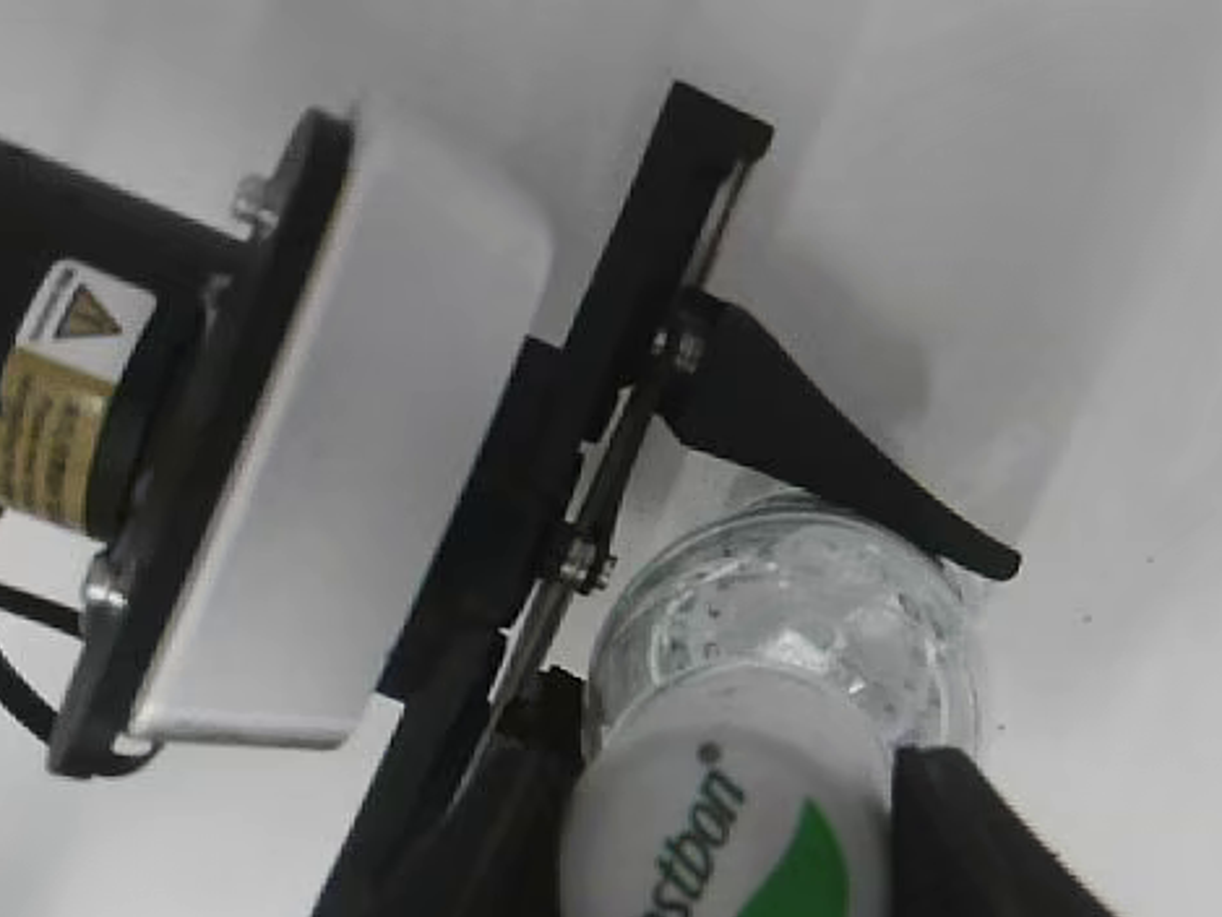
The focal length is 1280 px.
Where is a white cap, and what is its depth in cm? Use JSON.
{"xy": [723, 874], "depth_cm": 10.9}
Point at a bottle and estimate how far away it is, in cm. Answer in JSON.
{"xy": [694, 827], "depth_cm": 11.0}
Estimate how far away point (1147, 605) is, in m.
0.271
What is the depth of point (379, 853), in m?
0.215
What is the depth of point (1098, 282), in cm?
25.8
